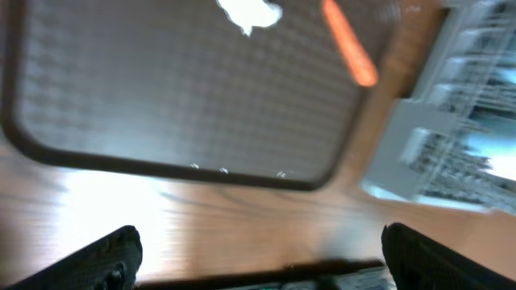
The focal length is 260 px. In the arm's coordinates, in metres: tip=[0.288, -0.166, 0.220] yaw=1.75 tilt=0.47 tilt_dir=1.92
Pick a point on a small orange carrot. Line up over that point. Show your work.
Small orange carrot: pixel (360, 65)
Spot straight below the gripper: (166, 106)
Error right in the picture ≈ 0.252 m
Error up in the picture ≈ 0.038 m
Picture right, in the arm's axes = (cos(yaw), sin(yaw)) = (cos(1.75), sin(1.75)) = (-0.178, 0.984)
Picture up, in the arm's axes = (-sin(yaw), cos(yaw)) = (-0.984, -0.178)
Move = error right * picture right + error up * picture up = 0.252 * (-0.178, 0.984) + 0.038 * (-0.984, -0.178) = (-0.082, 0.241) m
Target = tip + move = (0.288, -0.166) + (-0.082, 0.241) = (0.206, 0.075) m
Length of the move = sqrt((-0.082)^2 + 0.241^2) = 0.255 m
Lined up before moving (within 0.02 m)? 0.255 >= 0.02, so no
